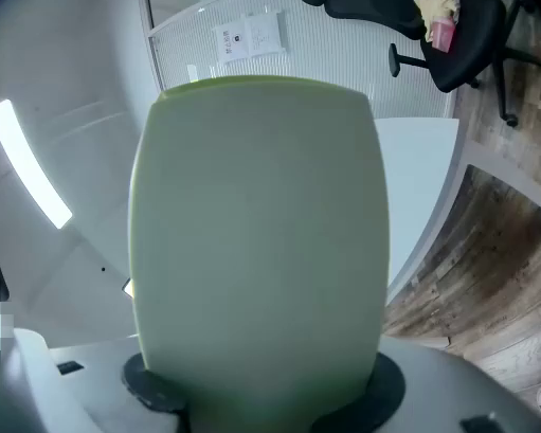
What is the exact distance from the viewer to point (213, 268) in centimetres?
6.5

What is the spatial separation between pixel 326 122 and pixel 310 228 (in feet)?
0.178

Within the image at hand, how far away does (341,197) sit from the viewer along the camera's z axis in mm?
71

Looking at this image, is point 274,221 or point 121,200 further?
point 121,200

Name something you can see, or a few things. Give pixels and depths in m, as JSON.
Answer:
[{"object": "board", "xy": [263, 230], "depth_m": 0.067}]

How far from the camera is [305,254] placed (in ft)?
0.219

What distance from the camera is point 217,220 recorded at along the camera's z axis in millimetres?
67

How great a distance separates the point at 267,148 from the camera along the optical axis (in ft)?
0.232

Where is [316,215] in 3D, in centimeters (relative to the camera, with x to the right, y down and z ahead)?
(2.0, -0.1, 6.9)

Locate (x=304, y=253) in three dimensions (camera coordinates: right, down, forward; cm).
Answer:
(1.5, 1.6, 6.7)

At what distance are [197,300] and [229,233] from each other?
3.5cm

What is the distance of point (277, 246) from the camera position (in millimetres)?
67

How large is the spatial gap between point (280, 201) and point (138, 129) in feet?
7.558

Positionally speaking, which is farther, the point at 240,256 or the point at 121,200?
the point at 121,200

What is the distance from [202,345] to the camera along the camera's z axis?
6.1 cm

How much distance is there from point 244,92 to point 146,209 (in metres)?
0.077

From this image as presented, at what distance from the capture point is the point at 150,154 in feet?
0.226
